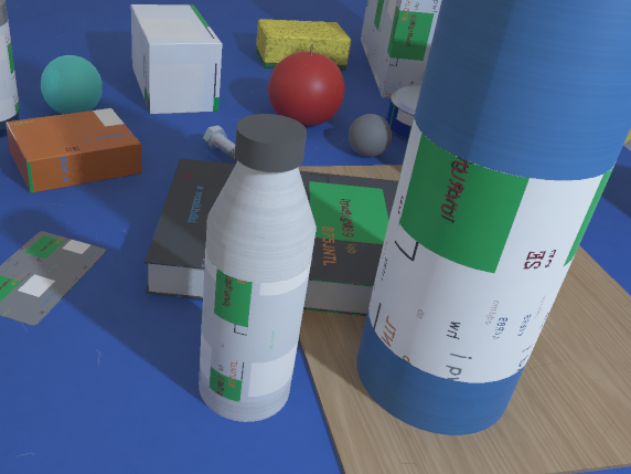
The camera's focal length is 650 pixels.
Prompt: Of the box at pixel (73, 149) and the card at pixel (34, 278), which lies nearer to the camera?
Response: the card

Prompt: the bottle at pixel (256, 272) further from lens than the sponge at pixel (300, 39)
Return a boolean.
Response: false

Prompt: Which one is less deep in the scene, point (494, 333) or point (175, 52)?
Response: point (494, 333)

Prompt: how far away is point (542, 58) from the camera in this shot
A rough figure will do.
Response: 24 centimeters

Prompt: Find the distance between point (459, 222) and the camera. A rough figure will do.
Response: 28 centimeters

Prompt: How far off is point (605, 424) from whoever took this picture? A rough figure will do.
Response: 38 centimeters

